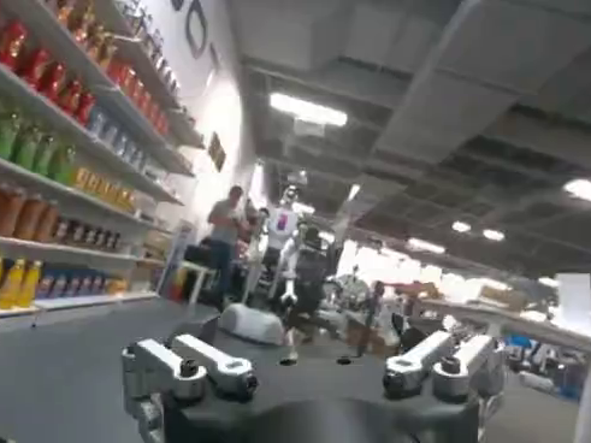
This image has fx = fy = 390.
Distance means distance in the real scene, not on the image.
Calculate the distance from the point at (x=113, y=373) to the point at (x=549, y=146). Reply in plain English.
Roughly 470cm in a straight line.

